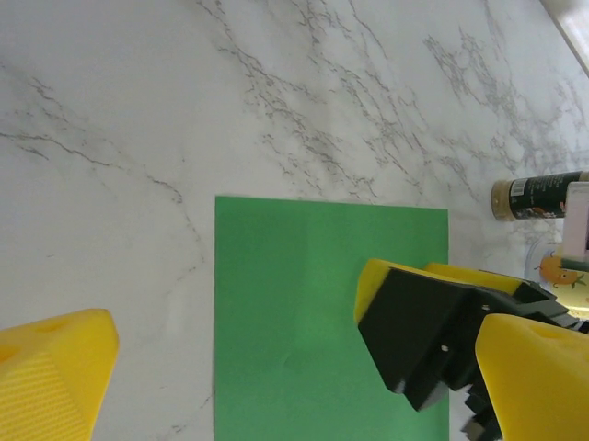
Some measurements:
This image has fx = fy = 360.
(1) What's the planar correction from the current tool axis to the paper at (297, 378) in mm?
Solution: right 0 / down 103
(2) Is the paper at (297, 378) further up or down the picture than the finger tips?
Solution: down
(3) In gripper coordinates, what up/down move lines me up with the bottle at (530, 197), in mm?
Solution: down 59
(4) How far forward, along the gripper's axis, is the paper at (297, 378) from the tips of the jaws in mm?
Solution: 61
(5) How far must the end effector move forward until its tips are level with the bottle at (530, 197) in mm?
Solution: 203
